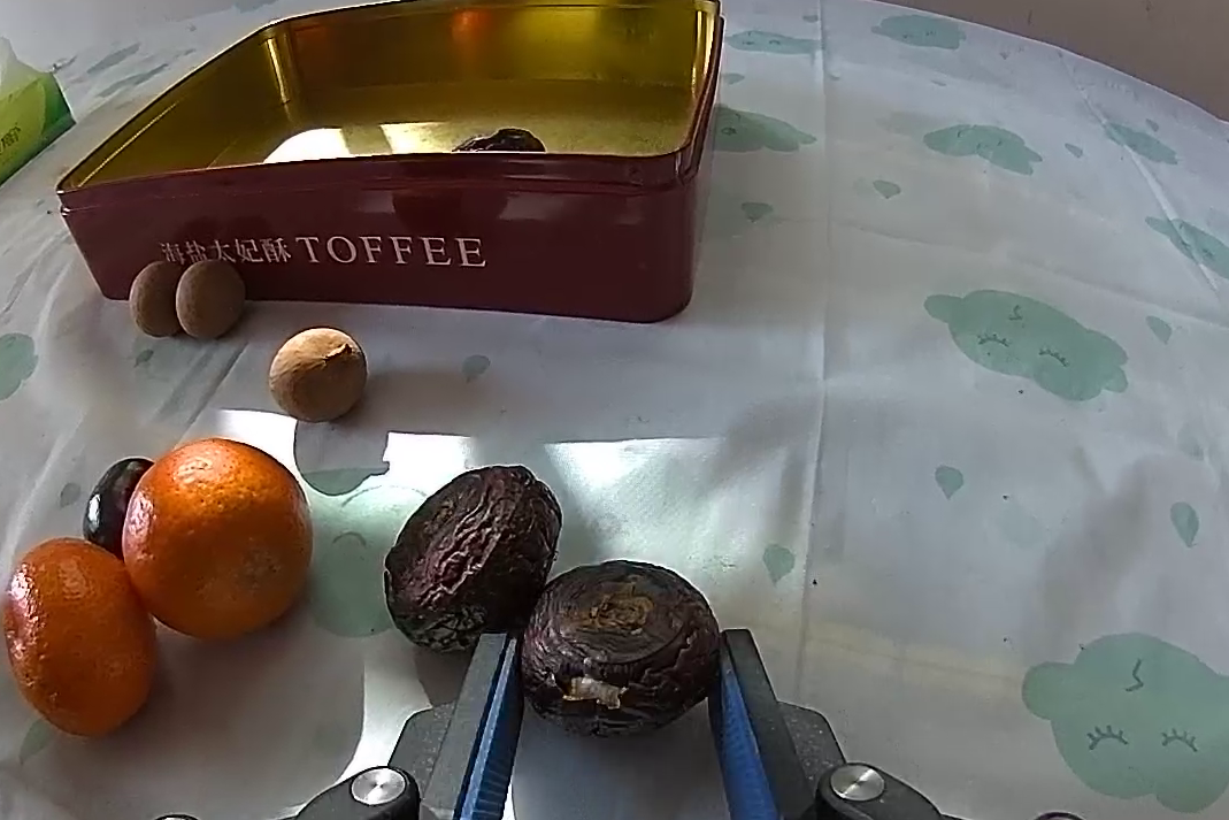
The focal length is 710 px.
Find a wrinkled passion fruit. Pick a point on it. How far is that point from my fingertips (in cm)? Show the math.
Where the fingertips would meet: pixel (620, 665), depth ≈ 12.9 cm
Wrinkled passion fruit: pixel (620, 642), depth ≈ 10.8 cm
Forward = object depth - fingertip depth = 10.8 - 12.9 = -2.1 cm
Right of the fingertips ≈ 0.0 cm
Down from the fingertips ≈ -1.0 cm
Total distance = sqrt(forward^2 + right^2 + down^2) = sqrt((-2.1)^2 + 0.0^2 + (-1.0)^2) = 2.3 cm
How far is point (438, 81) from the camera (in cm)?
31.3
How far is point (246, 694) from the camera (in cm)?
13.1
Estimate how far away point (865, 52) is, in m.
0.345
